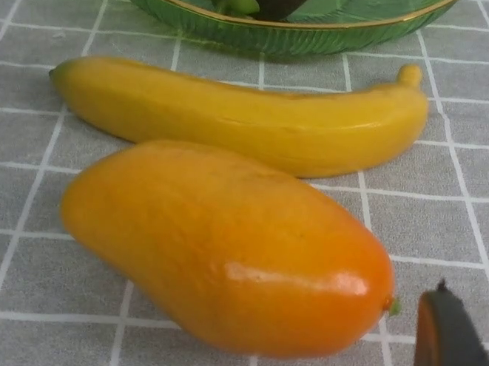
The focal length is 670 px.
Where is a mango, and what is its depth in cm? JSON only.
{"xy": [243, 250], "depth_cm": 19.9}
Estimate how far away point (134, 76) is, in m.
0.299
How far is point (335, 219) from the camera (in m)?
0.218
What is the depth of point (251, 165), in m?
0.237
